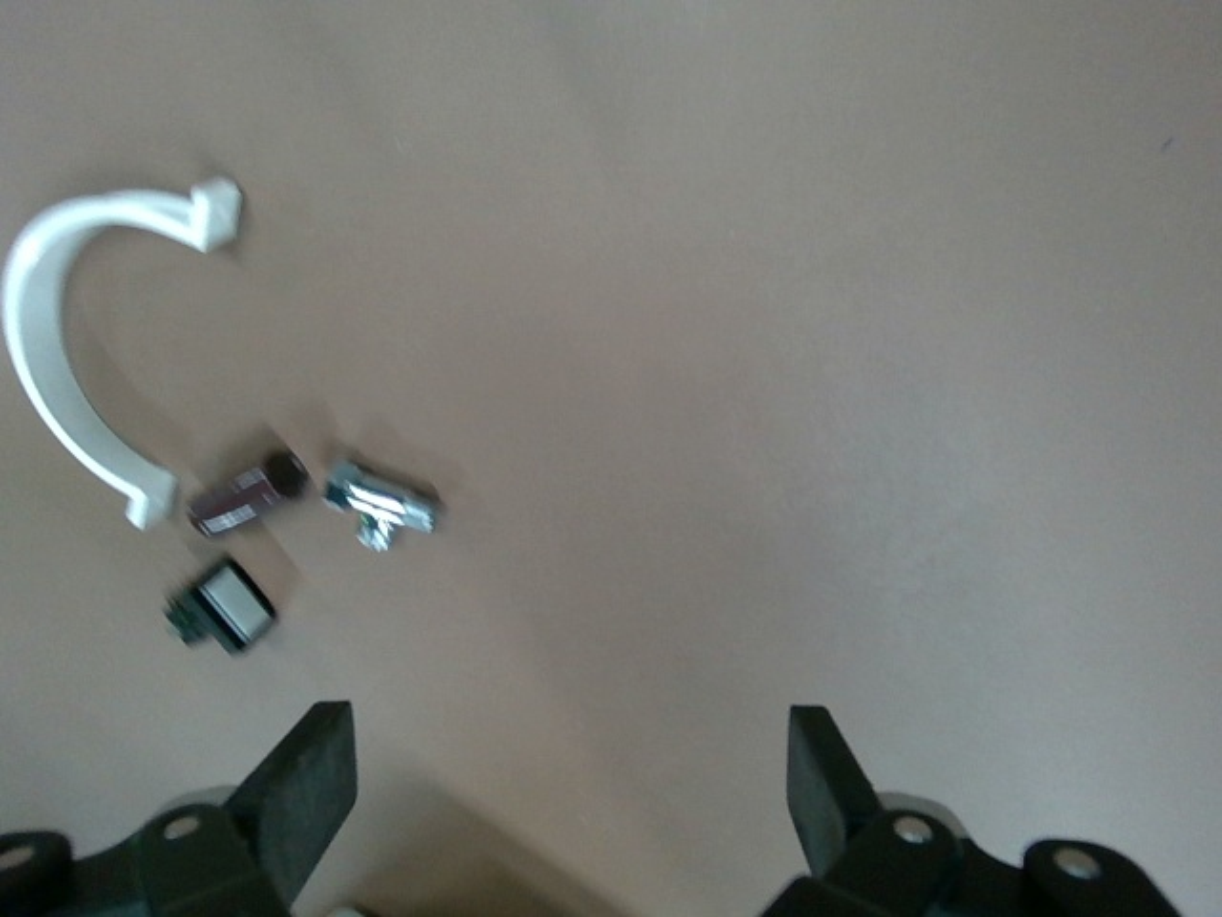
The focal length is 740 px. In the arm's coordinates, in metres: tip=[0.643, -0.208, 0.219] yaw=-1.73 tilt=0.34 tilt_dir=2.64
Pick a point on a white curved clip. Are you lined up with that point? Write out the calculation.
White curved clip: pixel (201, 220)
Spot straight below the gripper: (648, 412)
Gap right in the image ≈ -0.201 m
Gap up in the image ≈ 0.096 m
Image right, in the arm's axes = (cos(yaw), sin(yaw)) = (cos(-1.73), sin(-1.73)) = (-0.159, -0.987)
Image up, in the arm's axes = (-sin(yaw), cos(yaw)) = (0.987, -0.159)
Move = gap right × image right + gap up × image up = -0.201 × (-0.159, -0.987) + 0.096 × (0.987, -0.159) = (0.127, 0.183) m
Target = tip + move = (0.643, -0.208) + (0.127, 0.183) = (0.770, -0.025) m
Length of the move = √(0.127² + 0.183²) = 0.223 m
Lined up (within 0.02 m)? 0.223 ≥ 0.02, so no
